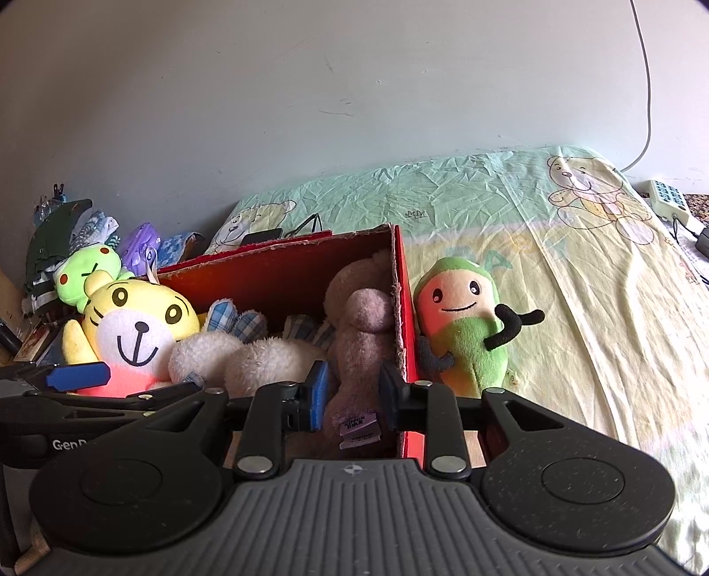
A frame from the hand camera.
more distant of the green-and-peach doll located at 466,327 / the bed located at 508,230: the bed
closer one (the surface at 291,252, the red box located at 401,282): the red box located at 401,282
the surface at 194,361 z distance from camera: 22.7 centimetres
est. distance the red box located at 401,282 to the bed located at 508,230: 27.7 centimetres
